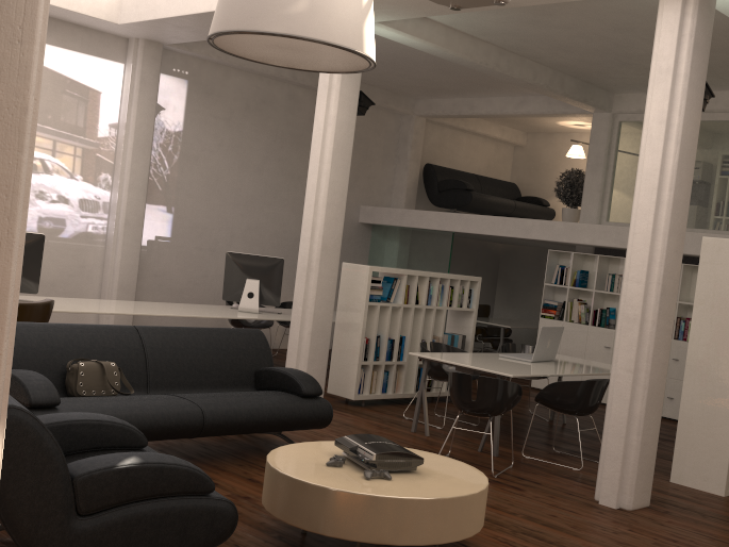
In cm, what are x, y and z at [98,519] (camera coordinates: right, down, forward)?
(-144, 134, 520)

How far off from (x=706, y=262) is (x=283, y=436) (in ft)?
15.9

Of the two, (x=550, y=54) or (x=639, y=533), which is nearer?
(x=639, y=533)

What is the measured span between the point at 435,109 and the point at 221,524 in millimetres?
14721

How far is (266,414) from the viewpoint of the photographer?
8.87 metres

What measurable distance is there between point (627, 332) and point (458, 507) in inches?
126

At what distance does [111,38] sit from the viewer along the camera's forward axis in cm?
1533

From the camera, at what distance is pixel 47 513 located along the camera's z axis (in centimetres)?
504

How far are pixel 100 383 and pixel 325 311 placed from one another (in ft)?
13.5

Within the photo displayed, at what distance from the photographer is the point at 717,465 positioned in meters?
9.71

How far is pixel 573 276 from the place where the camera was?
1619 centimetres

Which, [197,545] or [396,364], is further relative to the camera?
[396,364]

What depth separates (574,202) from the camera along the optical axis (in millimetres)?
17515

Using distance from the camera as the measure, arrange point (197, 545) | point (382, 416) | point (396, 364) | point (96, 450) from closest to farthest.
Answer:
1. point (197, 545)
2. point (96, 450)
3. point (382, 416)
4. point (396, 364)

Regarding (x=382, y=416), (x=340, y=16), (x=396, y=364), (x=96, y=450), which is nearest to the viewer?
(x=96, y=450)

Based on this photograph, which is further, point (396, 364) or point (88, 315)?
point (88, 315)

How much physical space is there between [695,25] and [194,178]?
33.1 feet

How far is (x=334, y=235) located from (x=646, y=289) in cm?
467

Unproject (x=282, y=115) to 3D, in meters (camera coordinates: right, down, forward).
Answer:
(-1.51, -2.94, 17.80)

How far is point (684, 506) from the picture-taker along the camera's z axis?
9044 mm

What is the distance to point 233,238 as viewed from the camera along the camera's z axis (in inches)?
682

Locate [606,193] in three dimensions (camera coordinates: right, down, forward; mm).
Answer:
(4256, -1418, 16414)

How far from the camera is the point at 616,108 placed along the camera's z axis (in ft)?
53.3
